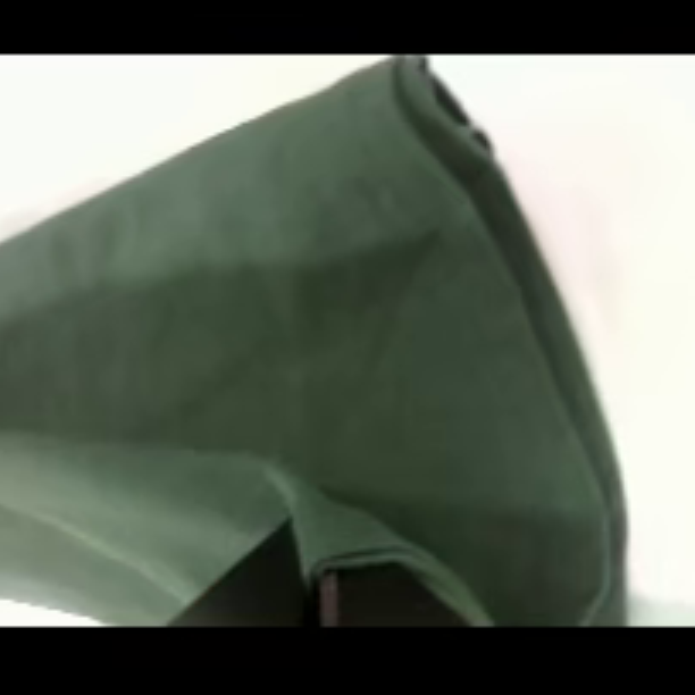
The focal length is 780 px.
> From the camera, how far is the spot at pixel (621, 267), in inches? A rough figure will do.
7
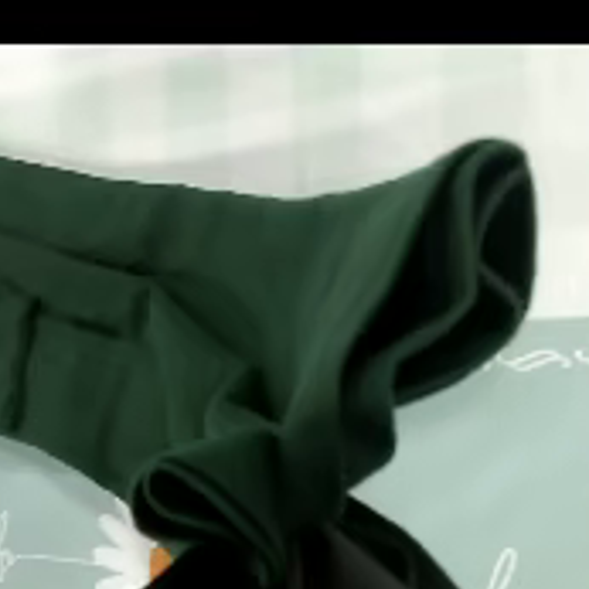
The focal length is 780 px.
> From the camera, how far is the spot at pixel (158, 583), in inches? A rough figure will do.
5
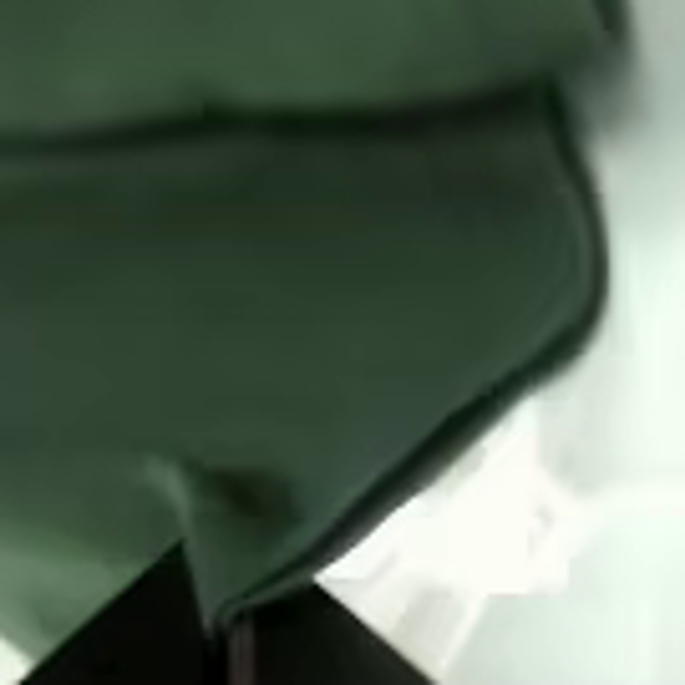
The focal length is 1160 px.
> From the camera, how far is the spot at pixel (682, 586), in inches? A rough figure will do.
9
